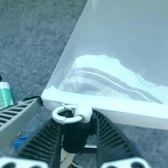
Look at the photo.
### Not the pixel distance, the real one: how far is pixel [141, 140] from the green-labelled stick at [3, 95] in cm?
The distance is about 19.1 centimetres.

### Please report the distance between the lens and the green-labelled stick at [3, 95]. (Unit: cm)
22.7 centimetres, roughly.

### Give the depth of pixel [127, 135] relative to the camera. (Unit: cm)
Approximately 17.7 centimetres.

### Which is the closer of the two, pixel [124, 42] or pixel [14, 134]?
The closer one is pixel [14, 134].

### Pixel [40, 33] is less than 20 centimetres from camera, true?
No.

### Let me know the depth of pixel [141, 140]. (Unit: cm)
The camera is 17.1 centimetres from pixel [141, 140].

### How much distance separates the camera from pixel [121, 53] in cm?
Its depth is about 17.6 centimetres.

